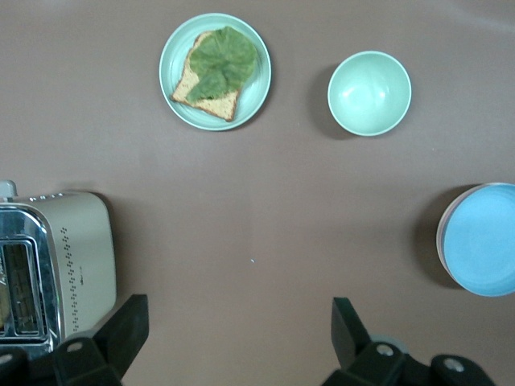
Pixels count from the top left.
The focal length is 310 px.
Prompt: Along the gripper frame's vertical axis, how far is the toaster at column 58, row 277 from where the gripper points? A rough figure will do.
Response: down by 8 centimeters

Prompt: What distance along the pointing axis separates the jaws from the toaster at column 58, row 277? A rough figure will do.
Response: around 28 centimeters

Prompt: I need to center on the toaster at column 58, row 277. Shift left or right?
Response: left

